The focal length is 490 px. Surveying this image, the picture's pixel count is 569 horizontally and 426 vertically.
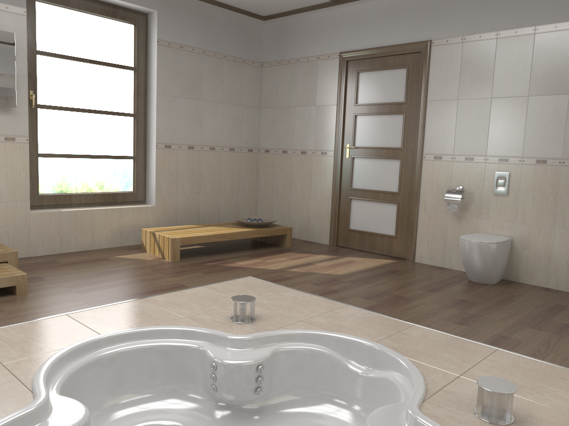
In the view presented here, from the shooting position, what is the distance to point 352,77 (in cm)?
529

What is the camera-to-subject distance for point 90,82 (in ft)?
15.8

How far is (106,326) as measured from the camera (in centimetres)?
277

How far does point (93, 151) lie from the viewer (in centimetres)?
491

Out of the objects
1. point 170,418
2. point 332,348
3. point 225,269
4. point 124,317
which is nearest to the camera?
point 170,418

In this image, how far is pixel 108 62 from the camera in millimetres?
4916

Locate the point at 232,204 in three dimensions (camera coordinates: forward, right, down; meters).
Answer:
(6.08, -0.64, -0.11)

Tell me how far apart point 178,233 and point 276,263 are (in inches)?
39.0

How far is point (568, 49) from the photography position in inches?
152

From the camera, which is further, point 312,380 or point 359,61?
point 359,61

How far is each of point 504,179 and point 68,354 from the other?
3622mm

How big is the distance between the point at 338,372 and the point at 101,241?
309cm

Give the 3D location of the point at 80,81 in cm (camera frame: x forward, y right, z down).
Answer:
(474, -196, -127)

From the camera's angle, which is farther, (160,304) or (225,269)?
(225,269)

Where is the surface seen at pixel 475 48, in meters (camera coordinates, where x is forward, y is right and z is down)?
(4.36, 1.69, -1.46)

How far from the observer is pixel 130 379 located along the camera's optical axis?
104 inches

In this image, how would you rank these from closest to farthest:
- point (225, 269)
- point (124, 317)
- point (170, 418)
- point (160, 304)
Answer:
point (170, 418), point (124, 317), point (160, 304), point (225, 269)

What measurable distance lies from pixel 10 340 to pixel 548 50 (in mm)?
4288

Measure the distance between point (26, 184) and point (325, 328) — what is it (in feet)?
9.87

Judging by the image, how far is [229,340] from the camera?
265cm

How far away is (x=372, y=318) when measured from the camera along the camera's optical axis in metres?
3.11

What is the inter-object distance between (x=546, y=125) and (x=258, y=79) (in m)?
3.40

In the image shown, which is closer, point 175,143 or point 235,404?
point 235,404
